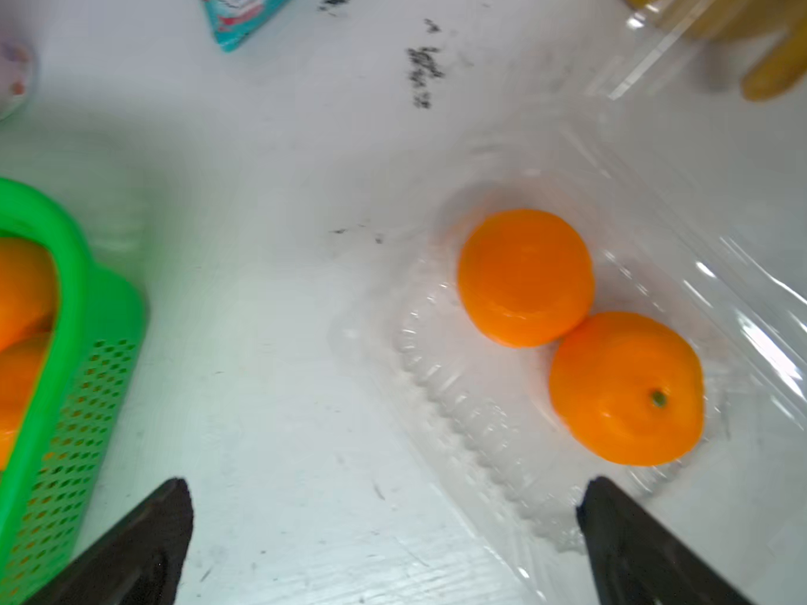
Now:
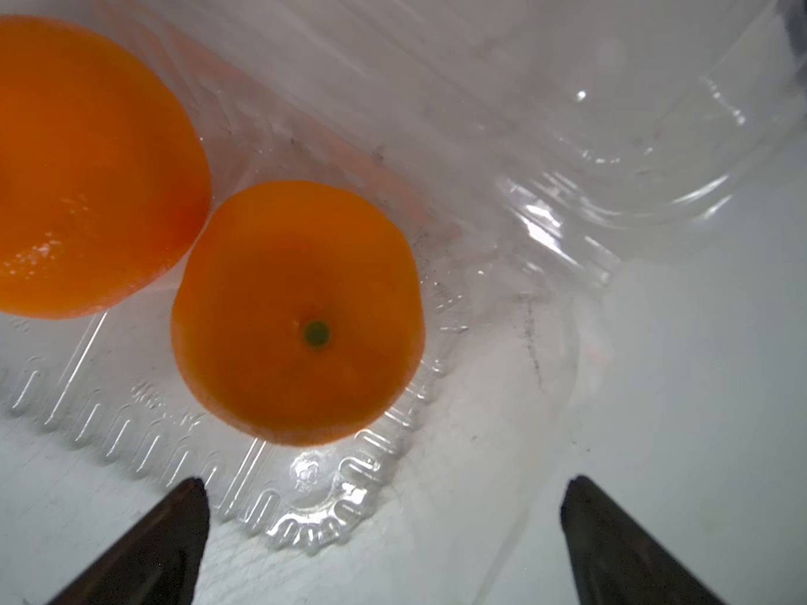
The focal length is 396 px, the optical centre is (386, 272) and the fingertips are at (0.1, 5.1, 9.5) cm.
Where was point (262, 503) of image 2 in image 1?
[540, 499]
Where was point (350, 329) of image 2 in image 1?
[674, 404]
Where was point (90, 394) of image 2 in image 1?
[459, 388]
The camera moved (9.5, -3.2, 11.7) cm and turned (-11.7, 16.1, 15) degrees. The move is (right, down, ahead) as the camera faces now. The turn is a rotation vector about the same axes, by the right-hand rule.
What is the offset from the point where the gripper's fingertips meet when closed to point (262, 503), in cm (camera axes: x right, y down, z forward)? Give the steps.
In image 1: (540, 499)
Lens distortion: small
Without the rotation = (540, 499) rotated by (11.7, -16.1, -15) degrees = (451, 364)
Shift in x = 451 − 262 = 189 px
Pixels from centre = 451 − 386 = 65 px
Depth = (focal length × move right − pixels from centre × move ahead) / shift = (396 × 9.5 − 65 × 11.7) / 189 = (3762 − 760.5) / 189 = 3001.5 / 189 = 15.9 cm
Right of the camera ≈ -5.0 cm
Down from the camera ≈ 8.7 cm
From the fingertips = (right, down, depth) − fingertips = (-5.0, 8.7, 15.9) − (0.1, 5.1, 9.5) = (-5.1, 3.6, 6.4) cm
Is that point where the fingertips would close? no
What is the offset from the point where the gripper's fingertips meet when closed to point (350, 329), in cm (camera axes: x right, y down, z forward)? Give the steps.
In image 1: (674, 404)
Lens distortion: small
Without the rotation = (674, 404) rotated by (11.7, -16.1, -15) degrees = (535, 255)
Shift in x = 535 − 350 = 185 px
Pixels from centre = 535 − 386 = 149 px
Depth = (focal length × move right − pixels from centre × move ahead) / shift = (396 × 9.5 − 149 × 11.7) / 185 = (3762 − 1743.3) / 185 = 2018.7 / 185 = 10.9 cm
Right of the camera = (x − centre x) × depth / focal length = (350 − 386) × 10.9 / 396 = -1.0 cm
Down from the camera = (y − centre y) × depth / focal length = (329 − 272) × 10.9 / 396 = 1.6 cm
From the fingertips = (right, down, depth) − fingertips = (-1.0, 1.6, 10.9) − (0.1, 5.1, 9.5) = (-1.1, -3.5, 1.4) cm
Is that point where the fingertips would close? no
